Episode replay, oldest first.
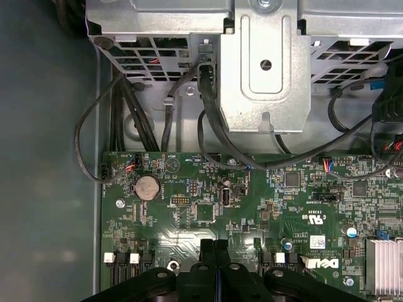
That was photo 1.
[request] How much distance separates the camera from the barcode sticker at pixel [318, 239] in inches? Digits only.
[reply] 8.3
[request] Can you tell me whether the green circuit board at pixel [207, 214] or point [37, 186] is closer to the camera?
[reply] point [37, 186]
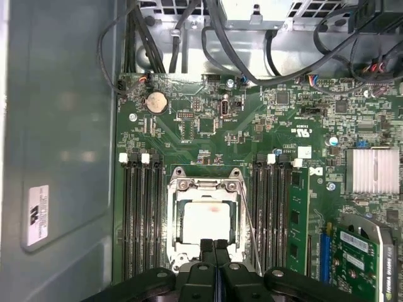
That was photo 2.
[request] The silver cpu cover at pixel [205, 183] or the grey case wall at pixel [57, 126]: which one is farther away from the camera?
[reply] silver cpu cover
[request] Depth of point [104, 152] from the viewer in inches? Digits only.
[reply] 8.9
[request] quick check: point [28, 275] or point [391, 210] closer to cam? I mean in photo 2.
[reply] point [28, 275]
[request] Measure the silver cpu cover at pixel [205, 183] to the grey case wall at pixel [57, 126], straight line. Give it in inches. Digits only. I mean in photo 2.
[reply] 5.3
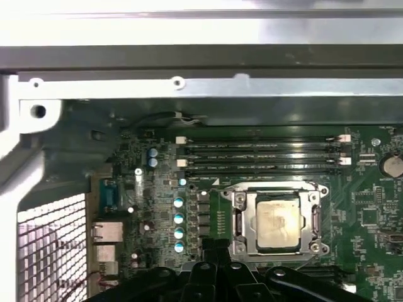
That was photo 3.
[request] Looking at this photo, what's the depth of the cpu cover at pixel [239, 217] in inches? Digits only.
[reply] 9.1
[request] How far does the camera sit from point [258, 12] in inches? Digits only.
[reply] 10.4
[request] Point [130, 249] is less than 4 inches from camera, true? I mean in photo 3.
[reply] No.
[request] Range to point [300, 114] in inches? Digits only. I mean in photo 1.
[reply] 5.2
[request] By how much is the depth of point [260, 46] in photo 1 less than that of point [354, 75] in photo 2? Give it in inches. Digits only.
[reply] 4.0
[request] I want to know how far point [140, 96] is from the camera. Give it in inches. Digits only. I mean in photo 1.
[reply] 9.1
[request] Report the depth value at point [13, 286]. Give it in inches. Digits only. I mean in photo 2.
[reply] 4.6
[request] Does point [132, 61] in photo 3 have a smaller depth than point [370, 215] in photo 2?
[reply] Yes.
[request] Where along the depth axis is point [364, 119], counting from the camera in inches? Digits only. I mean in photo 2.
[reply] 9.6
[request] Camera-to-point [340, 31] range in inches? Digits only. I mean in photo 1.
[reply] 5.3
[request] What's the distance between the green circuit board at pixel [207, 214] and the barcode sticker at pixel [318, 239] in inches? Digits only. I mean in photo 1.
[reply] 3.8
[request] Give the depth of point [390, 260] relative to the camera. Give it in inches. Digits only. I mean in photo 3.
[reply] 9.4
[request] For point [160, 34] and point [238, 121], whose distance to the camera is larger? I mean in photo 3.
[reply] point [160, 34]
